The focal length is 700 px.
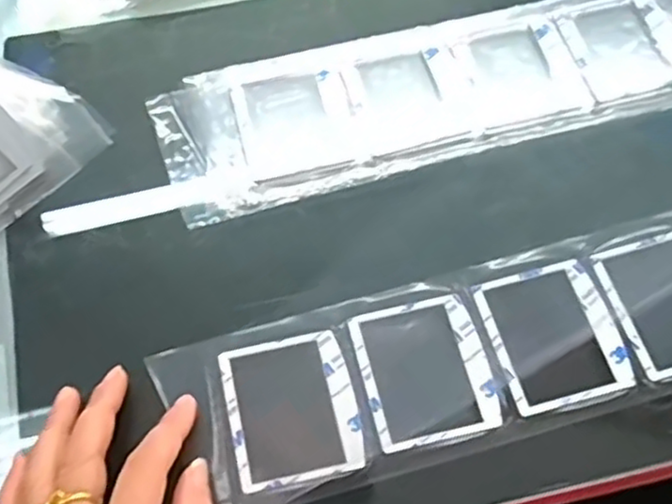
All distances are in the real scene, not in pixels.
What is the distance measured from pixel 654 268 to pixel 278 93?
21.8cm

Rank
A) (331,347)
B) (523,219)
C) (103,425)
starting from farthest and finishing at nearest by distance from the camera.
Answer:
(523,219) → (331,347) → (103,425)

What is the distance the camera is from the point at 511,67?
40.8cm

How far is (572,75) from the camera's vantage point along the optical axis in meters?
0.407

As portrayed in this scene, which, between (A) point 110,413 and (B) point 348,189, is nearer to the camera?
(A) point 110,413

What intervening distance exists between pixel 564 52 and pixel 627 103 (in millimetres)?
45

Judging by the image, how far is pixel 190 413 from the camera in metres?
0.329

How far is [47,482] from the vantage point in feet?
0.975

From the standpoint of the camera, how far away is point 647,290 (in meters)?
0.370

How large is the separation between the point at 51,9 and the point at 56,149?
106 millimetres

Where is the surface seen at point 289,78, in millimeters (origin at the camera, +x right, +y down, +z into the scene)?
(-27, -100, 399)

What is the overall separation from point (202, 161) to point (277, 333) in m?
0.107

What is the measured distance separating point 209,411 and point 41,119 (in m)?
0.186

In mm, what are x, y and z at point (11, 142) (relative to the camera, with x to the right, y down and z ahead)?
(-178, -60, 366)

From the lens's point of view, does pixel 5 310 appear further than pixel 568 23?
No

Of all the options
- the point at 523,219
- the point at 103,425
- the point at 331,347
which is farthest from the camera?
the point at 523,219

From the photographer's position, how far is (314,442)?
0.337 m

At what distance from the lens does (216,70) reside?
1.337ft

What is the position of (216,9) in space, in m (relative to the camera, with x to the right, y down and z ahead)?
(-0.076, -0.153, 0.429)

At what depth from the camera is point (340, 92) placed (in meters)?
0.398

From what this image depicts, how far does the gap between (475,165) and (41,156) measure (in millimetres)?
239

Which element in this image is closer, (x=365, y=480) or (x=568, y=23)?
(x=365, y=480)

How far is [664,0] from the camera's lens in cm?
43.1
